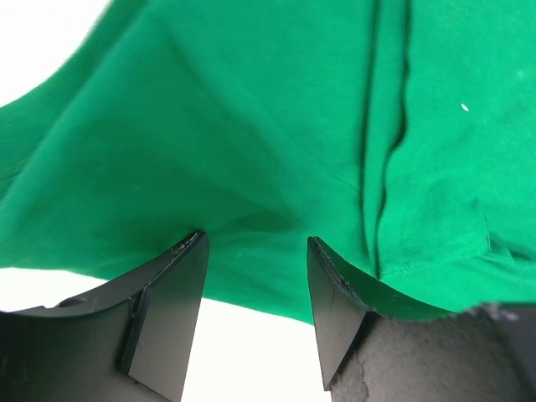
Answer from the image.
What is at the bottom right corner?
a dark gripper finger
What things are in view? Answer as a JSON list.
["green cloth", "left gripper finger", "right gripper finger", "white surface"]
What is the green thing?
a piece of cloth
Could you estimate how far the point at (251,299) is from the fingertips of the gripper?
4.5 cm.
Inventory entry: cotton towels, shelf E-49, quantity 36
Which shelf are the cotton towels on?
The cotton towels are on shelf E-49.
